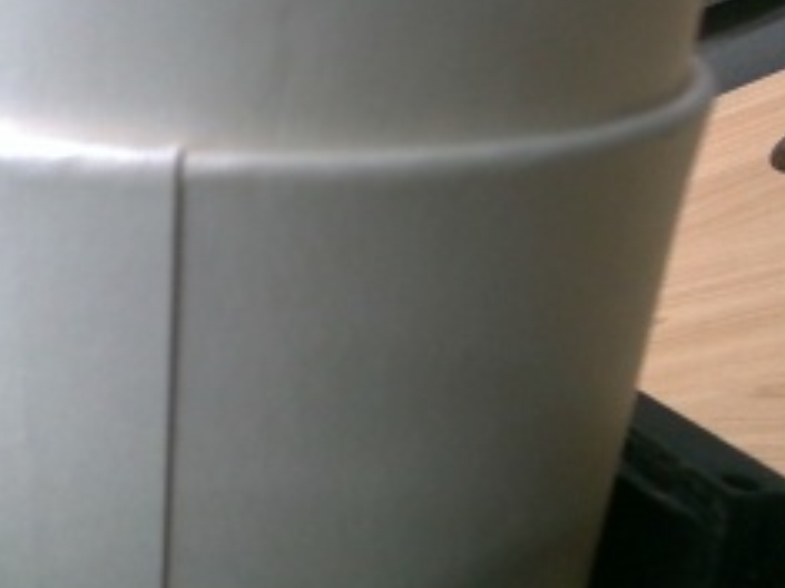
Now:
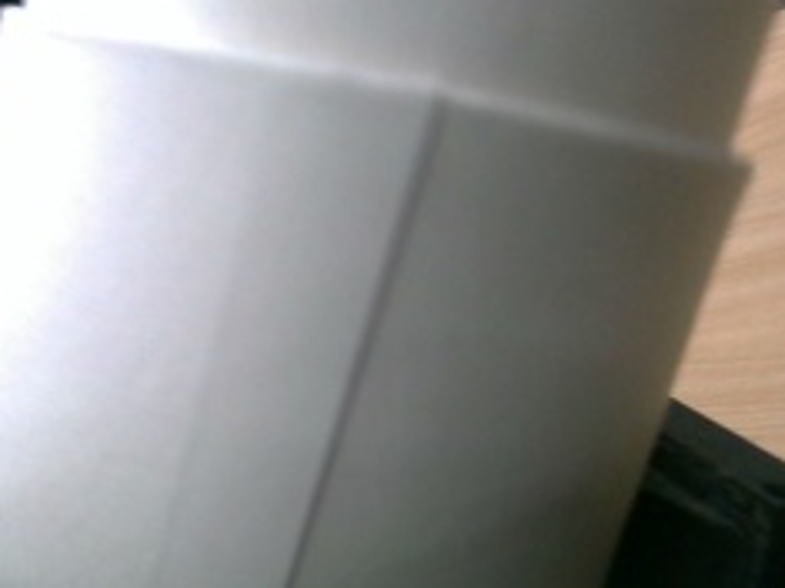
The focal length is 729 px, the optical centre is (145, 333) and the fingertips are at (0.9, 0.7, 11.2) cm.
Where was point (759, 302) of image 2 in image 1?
[701, 369]
